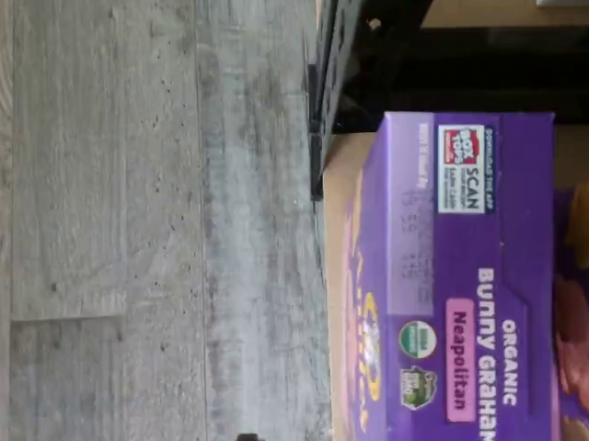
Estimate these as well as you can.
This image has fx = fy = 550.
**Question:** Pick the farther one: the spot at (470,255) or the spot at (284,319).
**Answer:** the spot at (284,319)

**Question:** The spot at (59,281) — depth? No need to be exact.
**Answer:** 416 mm

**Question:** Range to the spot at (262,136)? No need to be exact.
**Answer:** 435 mm

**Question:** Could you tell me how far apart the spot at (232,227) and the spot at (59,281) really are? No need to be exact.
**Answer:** 134 mm

